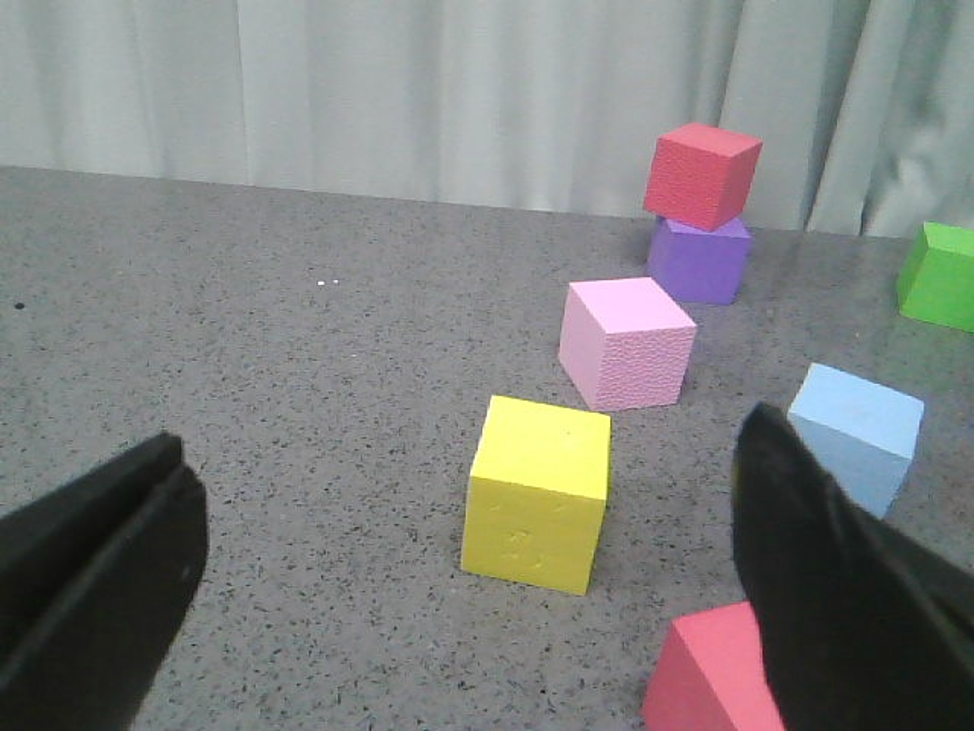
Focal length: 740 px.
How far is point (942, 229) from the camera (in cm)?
61.2
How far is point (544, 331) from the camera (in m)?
0.550
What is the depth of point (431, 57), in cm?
67.5
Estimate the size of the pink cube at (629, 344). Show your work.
Real size ~ 8.7 cm
Opposite edges: (560, 344), (691, 344)
Size in pixels = 691 - 560 = 131 px
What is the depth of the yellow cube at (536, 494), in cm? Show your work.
Real size ~ 8.3 cm
Opposite edges: (519, 580), (555, 407)
Size in pixels = sqrt((555 - 519)**2 + (580 - 407)**2) = 177 px
Distance = focal length * real size / size in pixels = 740 * 8.3 / 177 = 34.7 cm
